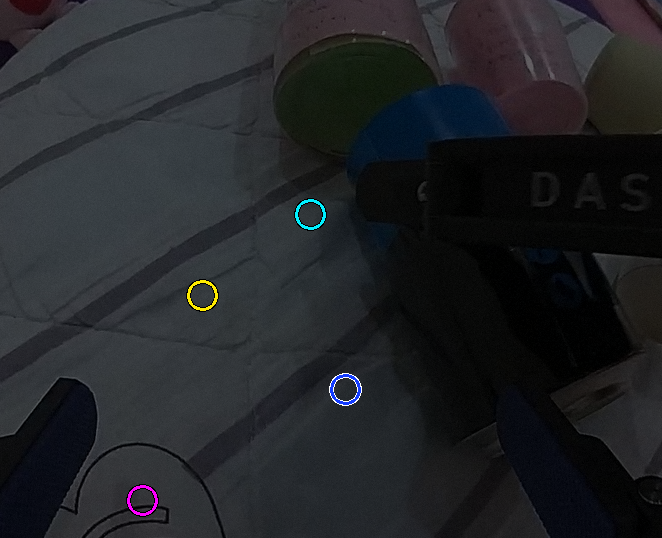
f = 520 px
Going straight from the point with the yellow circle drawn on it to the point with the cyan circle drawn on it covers 0.053 meters.
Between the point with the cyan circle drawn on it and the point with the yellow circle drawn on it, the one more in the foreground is the point with the yellow circle drawn on it.
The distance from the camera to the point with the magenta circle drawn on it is 0.127 meters.
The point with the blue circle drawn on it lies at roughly 0.159 meters from the camera.
